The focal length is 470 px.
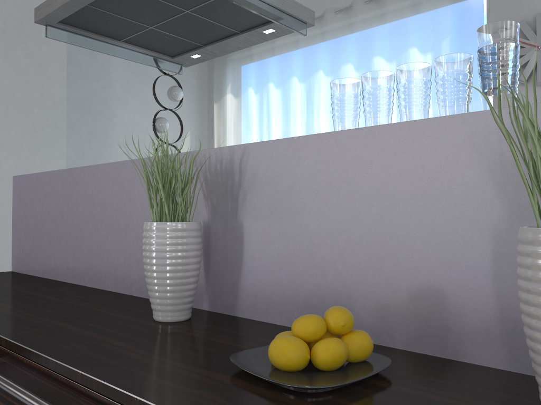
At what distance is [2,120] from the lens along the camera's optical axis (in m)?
3.28

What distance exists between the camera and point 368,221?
3.17 feet

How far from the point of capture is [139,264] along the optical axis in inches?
59.3

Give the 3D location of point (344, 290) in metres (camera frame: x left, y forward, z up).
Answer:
(-0.16, 1.00, -0.19)

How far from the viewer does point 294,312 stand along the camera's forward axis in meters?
1.09

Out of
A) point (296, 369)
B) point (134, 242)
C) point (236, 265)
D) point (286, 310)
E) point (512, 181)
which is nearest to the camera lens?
point (296, 369)

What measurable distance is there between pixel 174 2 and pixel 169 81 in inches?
139

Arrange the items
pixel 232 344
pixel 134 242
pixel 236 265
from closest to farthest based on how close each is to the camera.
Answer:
pixel 232 344, pixel 236 265, pixel 134 242

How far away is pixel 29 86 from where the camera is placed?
3.42 m

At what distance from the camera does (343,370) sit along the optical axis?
748 mm

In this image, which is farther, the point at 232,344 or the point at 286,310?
the point at 286,310

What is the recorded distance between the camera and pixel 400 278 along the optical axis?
36.2 inches

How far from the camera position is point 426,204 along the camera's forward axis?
89 cm

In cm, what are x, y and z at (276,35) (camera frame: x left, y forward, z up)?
(-3, 238, 85)

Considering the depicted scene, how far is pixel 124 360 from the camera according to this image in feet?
2.79

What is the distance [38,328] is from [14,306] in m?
0.33

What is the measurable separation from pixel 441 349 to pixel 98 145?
448 cm

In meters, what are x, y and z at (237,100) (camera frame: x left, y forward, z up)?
(0.38, 5.36, 1.17)

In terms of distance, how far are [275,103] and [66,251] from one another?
3522 mm

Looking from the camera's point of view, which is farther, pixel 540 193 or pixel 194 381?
pixel 194 381

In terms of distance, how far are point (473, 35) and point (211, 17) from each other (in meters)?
2.42

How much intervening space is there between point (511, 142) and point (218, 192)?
77 cm
